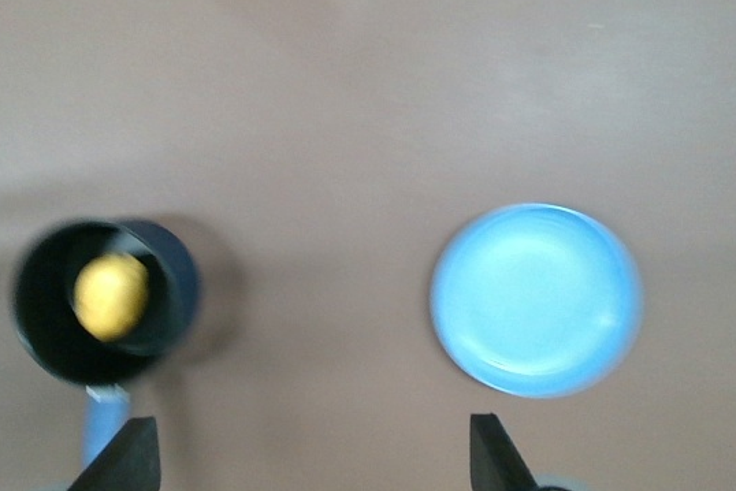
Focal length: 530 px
Would you say the plate at (538, 300) is wider than 50 cm?
A) Yes
B) No
B) No
Report the point-to-point distance between the plate at (538, 300) and the potato at (110, 297).
A) 62.2 cm
B) 44.3 cm
C) 87.4 cm
B) 44.3 cm
I want to know how far the pot at (45, 309) is from the camera.
A) 200.2 cm
B) 56.3 cm
C) 106.1 cm
D) 377.4 cm
B) 56.3 cm
